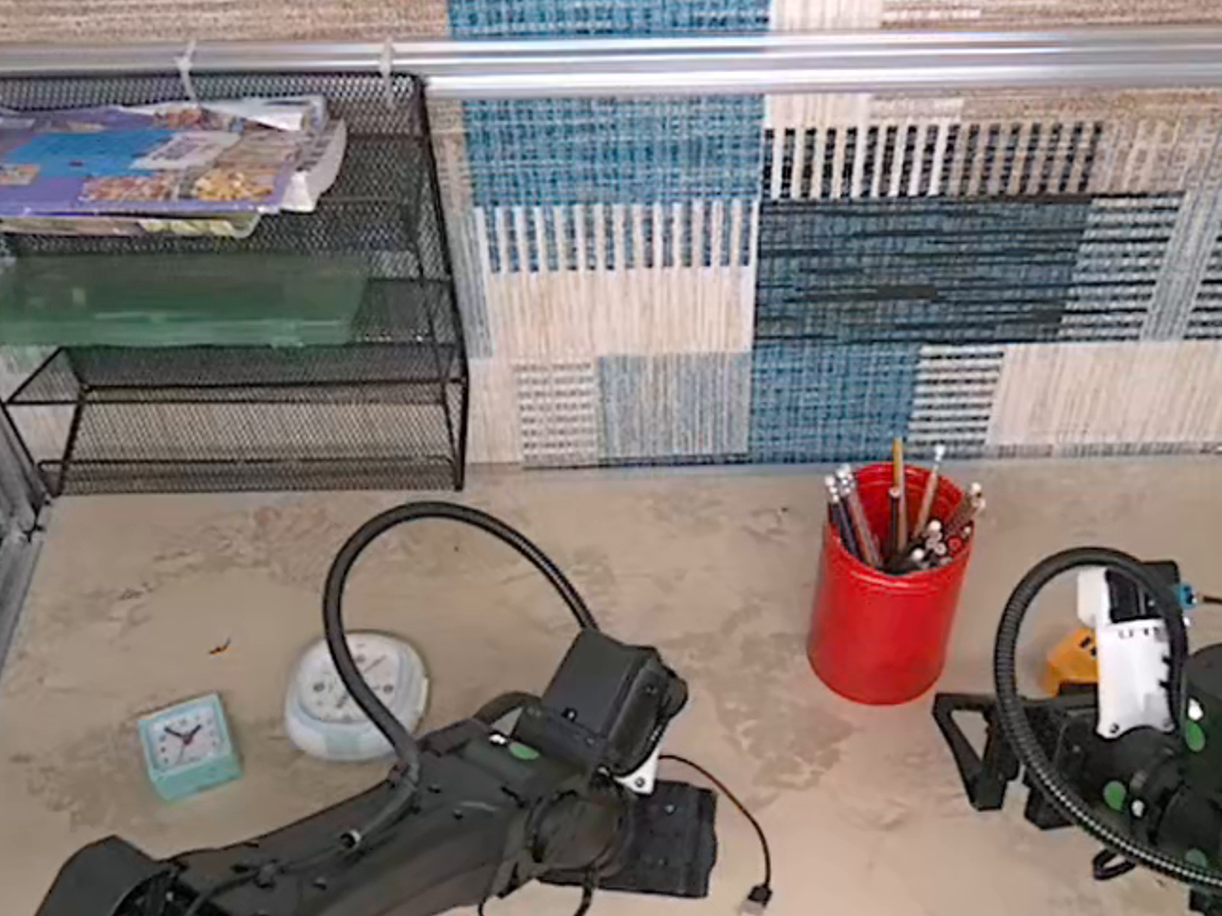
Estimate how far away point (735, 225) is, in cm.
108.9
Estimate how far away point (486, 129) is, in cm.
101.8
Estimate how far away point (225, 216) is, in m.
0.807
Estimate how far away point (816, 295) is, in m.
1.141
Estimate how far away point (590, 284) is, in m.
1.124
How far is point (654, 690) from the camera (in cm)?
77.0
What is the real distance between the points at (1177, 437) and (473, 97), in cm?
67.5
